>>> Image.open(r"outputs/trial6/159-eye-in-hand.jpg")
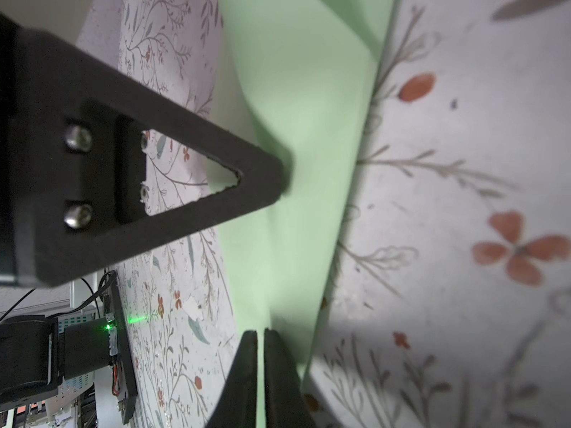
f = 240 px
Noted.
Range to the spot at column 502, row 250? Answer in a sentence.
Relative to the camera, the spot at column 502, row 250 sits at a depth of 5.2 centimeters.
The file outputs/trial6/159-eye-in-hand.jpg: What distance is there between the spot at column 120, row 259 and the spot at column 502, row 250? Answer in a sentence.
A string stretched from the spot at column 120, row 259 to the spot at column 502, row 250 would measure 9.5 centimeters.
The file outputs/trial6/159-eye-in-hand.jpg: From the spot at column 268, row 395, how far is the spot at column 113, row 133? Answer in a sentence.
The real-world distance between the spot at column 268, row 395 and the spot at column 113, row 133 is approximately 9.1 centimeters.
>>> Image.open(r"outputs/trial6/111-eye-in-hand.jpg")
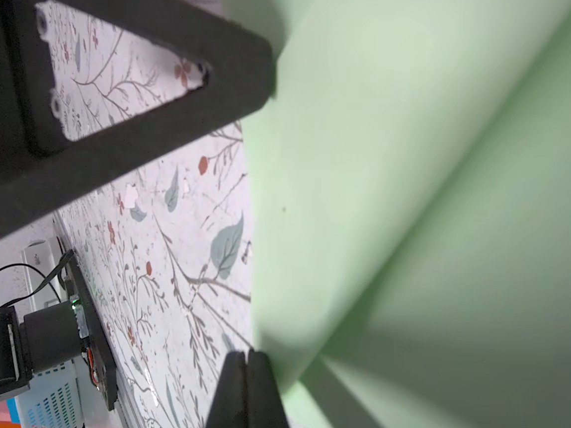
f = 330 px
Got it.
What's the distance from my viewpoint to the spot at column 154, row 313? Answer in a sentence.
The spot at column 154, row 313 appears at a camera distance of 20.1 centimeters.
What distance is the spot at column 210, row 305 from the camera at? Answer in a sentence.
Seen from the camera, the spot at column 210, row 305 lies at a depth of 14.0 centimeters.
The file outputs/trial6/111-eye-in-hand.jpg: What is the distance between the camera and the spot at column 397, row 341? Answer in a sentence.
The spot at column 397, row 341 has a depth from the camera of 7.3 centimeters.
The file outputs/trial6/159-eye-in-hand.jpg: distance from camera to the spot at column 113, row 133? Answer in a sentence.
From the lens, the spot at column 113, row 133 is about 7.6 centimeters away.
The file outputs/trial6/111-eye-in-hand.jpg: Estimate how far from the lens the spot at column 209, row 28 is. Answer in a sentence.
The depth of the spot at column 209, row 28 is 6.8 centimeters.
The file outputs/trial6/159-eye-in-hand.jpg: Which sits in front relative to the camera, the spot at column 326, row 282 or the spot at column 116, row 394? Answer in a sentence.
Depth-wise, of the spot at column 326, row 282 and the spot at column 116, row 394, the nearer is the spot at column 326, row 282.
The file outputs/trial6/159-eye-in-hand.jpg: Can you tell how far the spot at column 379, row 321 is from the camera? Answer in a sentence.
The scene depth at the spot at column 379, row 321 is 6.9 centimeters.
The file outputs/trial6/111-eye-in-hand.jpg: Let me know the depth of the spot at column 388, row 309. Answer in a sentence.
In camera coordinates, the spot at column 388, row 309 has a depth of 7.3 centimeters.
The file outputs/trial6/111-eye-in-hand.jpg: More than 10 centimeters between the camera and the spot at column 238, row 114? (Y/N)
N
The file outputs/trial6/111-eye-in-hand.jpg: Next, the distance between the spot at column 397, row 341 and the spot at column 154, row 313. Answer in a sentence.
The spot at column 154, row 313 lies at a distance from the spot at column 397, row 341 of about 16.7 centimeters.
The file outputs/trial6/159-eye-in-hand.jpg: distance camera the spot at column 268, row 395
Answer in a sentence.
From the lens, the spot at column 268, row 395 is about 6.8 centimeters away.
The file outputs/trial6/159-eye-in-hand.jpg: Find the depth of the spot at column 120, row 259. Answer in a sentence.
The z-distance from the camera to the spot at column 120, row 259 is 6.9 centimeters.
